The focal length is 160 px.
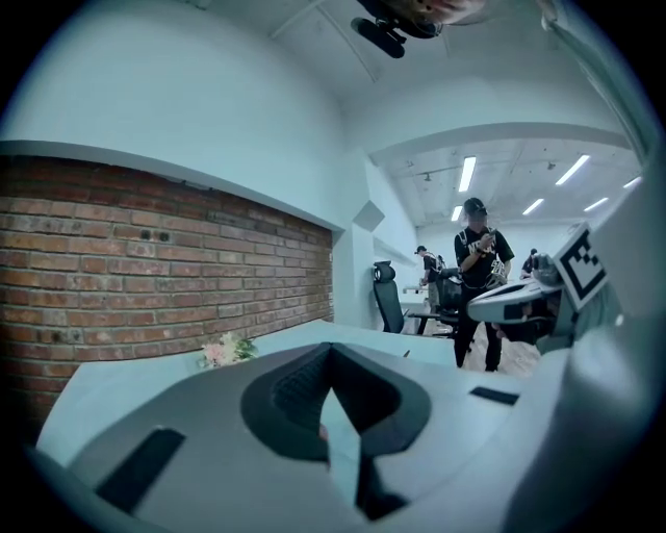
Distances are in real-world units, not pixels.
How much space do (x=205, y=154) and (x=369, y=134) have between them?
1380mm

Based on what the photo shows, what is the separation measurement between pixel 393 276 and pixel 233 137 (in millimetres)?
1537

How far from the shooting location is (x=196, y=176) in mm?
421

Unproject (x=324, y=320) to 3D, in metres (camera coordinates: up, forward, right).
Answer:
(-0.397, 1.125, -0.062)

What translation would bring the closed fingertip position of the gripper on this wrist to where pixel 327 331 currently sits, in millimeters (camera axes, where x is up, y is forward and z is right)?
(-301, 706, -37)

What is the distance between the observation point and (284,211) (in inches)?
32.70

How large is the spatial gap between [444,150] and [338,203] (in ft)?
8.231

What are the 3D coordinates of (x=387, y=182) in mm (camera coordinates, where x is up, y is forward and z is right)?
(1525, 2568, 999)

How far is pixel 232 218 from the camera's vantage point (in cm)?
63.3

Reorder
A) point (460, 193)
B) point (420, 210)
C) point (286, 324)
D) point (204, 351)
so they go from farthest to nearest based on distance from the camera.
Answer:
1. point (420, 210)
2. point (460, 193)
3. point (286, 324)
4. point (204, 351)

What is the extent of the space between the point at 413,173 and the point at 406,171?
20.7 centimetres

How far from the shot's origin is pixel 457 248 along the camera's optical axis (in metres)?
1.228

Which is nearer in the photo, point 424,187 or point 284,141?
point 284,141

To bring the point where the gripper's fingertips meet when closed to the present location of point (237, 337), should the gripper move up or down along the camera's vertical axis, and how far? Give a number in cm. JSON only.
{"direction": "down", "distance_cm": 20.1}

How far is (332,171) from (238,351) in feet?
4.081

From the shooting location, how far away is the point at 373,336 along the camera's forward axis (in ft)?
2.363

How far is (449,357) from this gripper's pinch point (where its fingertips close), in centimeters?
61.3

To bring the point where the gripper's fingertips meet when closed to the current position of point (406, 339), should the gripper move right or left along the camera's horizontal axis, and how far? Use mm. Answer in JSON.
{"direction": "right", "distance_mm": 334}

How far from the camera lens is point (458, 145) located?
91.9cm

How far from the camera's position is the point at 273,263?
809mm

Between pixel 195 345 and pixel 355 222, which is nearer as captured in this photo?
pixel 195 345

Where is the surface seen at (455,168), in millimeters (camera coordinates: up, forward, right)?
(1939, 2319, 2411)

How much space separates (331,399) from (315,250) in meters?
0.902

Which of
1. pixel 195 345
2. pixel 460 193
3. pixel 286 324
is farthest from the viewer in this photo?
pixel 460 193

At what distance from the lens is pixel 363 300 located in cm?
123.3

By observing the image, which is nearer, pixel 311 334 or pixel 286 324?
pixel 311 334

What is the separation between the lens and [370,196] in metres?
1.106
